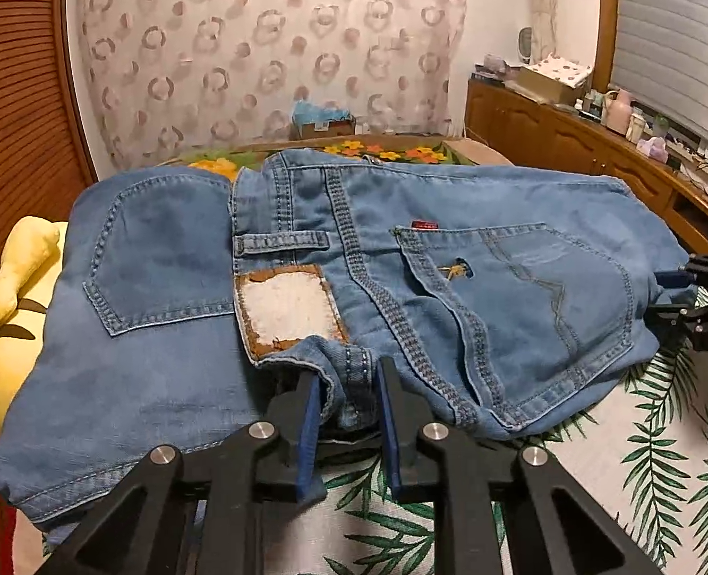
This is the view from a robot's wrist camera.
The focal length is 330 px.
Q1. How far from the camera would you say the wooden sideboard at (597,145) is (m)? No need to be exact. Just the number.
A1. 1.00

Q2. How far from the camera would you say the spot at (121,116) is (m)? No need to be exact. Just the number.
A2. 1.25

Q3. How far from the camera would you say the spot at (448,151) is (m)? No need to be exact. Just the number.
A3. 1.15

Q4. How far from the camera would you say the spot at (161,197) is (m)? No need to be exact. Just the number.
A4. 0.19

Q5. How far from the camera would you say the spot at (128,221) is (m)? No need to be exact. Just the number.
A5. 0.18

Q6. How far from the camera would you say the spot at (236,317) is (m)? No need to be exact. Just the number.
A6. 0.15

